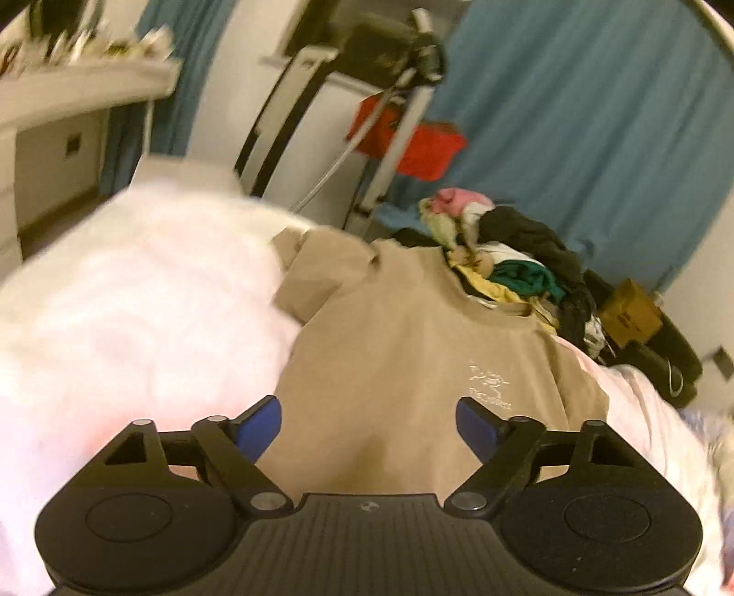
Q: Tell me the distance between point 534,260 and point 125,115. (in cm)
A: ~181 cm
Q: Tell me the distance from the viewpoint to point 125,115. (in cm)
A: ~103 cm
Q: Point 157,127 and point 411,53: distance? (in cm)
A: ~124 cm
Q: What's the z-distance of point 411,53 from the camera? (in cm)
A: ~56 cm
Q: Camera-to-point 534,260 range? (in cm)
A: ~102 cm
Q: Camera-to-point 157,127 range? (in cm)
A: ~113 cm
